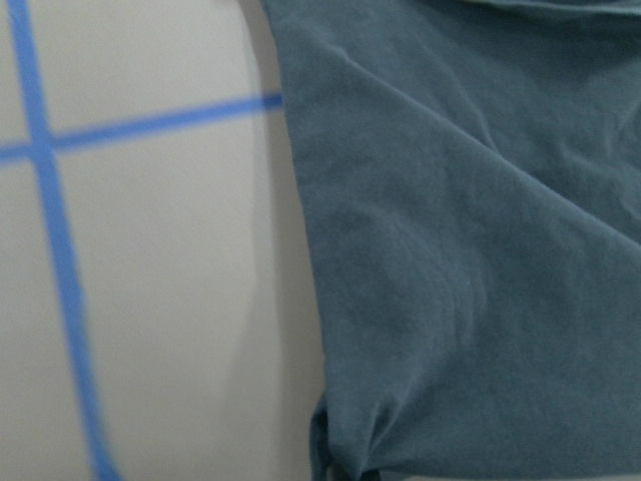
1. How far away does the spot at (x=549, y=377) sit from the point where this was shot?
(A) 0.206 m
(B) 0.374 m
(A) 0.206 m
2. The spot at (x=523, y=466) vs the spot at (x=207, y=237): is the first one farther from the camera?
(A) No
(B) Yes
(A) No
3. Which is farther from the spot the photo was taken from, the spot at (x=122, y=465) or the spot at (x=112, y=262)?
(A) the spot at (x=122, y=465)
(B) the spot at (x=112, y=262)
(B) the spot at (x=112, y=262)
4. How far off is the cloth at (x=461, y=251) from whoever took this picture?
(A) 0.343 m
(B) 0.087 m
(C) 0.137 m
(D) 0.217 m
(D) 0.217 m
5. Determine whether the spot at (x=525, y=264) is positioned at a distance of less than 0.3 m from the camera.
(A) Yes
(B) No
(A) Yes
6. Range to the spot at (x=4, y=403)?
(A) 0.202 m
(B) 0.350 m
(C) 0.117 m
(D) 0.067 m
(A) 0.202 m
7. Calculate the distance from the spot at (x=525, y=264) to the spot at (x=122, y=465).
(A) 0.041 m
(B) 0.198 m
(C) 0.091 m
(B) 0.198 m
